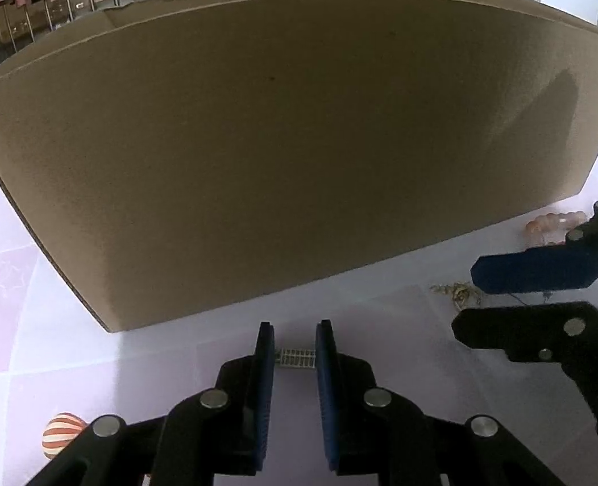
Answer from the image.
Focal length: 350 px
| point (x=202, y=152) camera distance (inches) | 3.5 |
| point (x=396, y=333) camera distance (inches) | 5.2 |
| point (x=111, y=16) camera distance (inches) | 7.9 |
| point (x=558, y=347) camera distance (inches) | 3.2 |
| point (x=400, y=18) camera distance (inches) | 3.0 |
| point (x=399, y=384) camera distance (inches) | 4.6 |
